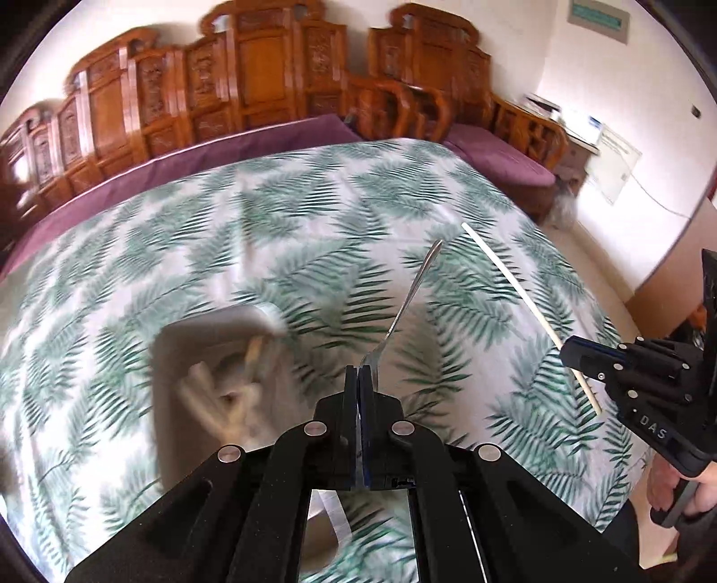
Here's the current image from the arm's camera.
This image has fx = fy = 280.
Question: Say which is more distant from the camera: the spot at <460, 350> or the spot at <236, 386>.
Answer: spot at <460, 350>

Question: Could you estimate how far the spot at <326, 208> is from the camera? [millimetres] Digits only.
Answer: 388

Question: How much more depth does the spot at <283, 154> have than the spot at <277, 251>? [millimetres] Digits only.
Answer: 165

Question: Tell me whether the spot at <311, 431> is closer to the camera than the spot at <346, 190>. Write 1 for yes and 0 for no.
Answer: 1

